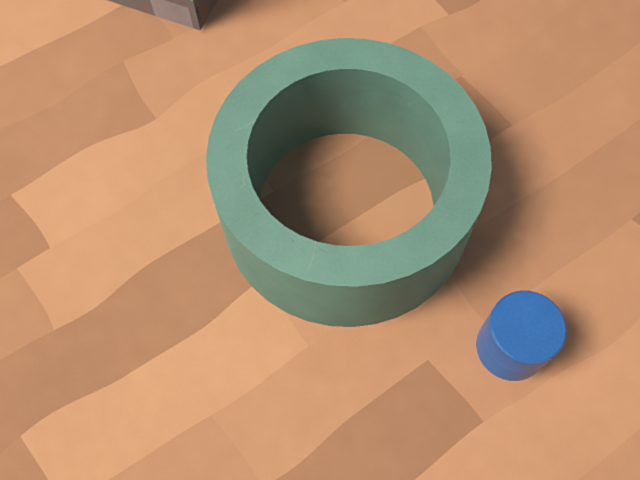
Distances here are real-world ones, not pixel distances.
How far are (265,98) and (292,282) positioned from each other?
0.074 meters

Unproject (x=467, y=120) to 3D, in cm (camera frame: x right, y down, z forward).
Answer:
(5.6, -4.5, 27.8)

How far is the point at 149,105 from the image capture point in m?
0.340

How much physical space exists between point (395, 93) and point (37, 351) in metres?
0.177

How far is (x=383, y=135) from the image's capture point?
326mm

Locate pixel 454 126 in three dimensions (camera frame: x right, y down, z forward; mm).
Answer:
(51, -43, 277)

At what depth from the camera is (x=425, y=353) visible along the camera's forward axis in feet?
0.955

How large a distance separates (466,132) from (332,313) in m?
0.085

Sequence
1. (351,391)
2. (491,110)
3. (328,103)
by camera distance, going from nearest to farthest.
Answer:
(351,391) → (328,103) → (491,110)

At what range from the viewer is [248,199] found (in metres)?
0.266

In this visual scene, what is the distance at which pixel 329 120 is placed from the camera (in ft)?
1.053

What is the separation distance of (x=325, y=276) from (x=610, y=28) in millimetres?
206

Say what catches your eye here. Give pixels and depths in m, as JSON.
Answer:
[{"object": "cylinder", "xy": [521, 335], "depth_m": 0.263}]

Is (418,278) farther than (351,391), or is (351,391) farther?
(351,391)

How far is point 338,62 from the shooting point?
0.290 meters

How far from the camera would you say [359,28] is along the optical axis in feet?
1.168

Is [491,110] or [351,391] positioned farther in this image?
[491,110]

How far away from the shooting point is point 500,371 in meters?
0.279
